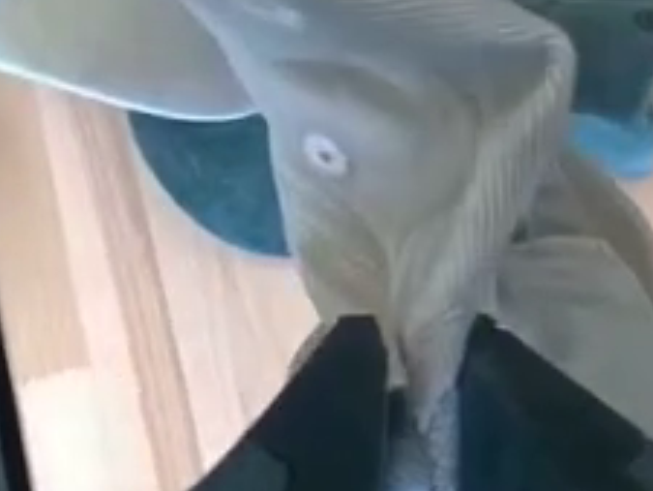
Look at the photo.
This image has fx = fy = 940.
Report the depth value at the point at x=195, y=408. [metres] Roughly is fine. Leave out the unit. 0.41
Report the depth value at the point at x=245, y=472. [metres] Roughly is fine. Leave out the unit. 0.07
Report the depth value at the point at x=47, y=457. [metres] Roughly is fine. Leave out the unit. 0.45
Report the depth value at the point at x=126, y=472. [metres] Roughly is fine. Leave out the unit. 0.43
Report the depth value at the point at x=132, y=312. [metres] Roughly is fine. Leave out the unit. 0.43
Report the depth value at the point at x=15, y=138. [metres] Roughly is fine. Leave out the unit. 0.47
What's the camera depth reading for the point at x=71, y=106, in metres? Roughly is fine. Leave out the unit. 0.45
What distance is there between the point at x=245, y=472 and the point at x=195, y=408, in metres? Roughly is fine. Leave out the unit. 0.35
